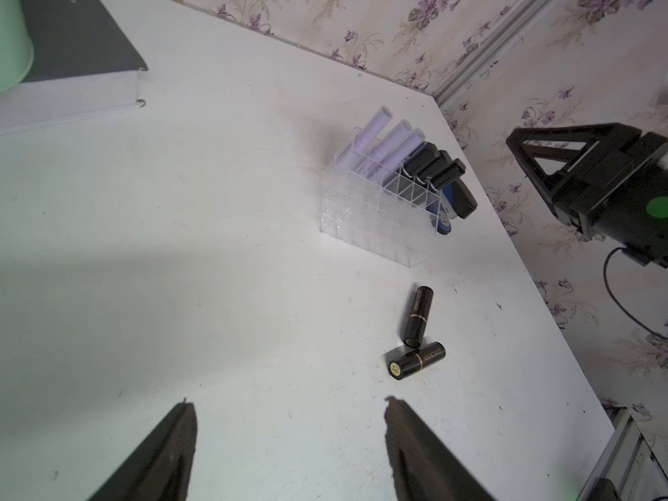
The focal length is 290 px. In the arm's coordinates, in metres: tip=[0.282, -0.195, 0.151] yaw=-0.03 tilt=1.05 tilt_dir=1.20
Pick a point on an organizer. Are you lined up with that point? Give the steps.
Organizer: at (396, 215)
Spot straight below the gripper: (193, 414)
Gap right in the picture ≈ 0.254 m
Gap up in the picture ≈ 0.241 m
Picture right, in the arm's axes = (cos(yaw), sin(yaw)) = (cos(-0.03), sin(-0.03)) = (1.000, -0.030)
Picture up, in the arm's axes = (-sin(yaw), cos(yaw)) = (0.030, 1.000)
Move = gap right · picture right + gap up · picture up = 0.254 · (1.000, -0.030) + 0.241 · (0.030, 1.000) = (0.261, 0.233) m
Goal = tip + move = (0.282, -0.195) + (0.261, 0.233) = (0.543, 0.038) m
Distance to move = √(0.261² + 0.233²) = 0.350 m
Lined up (within 0.02 m)? 0.350 ≥ 0.02, so no
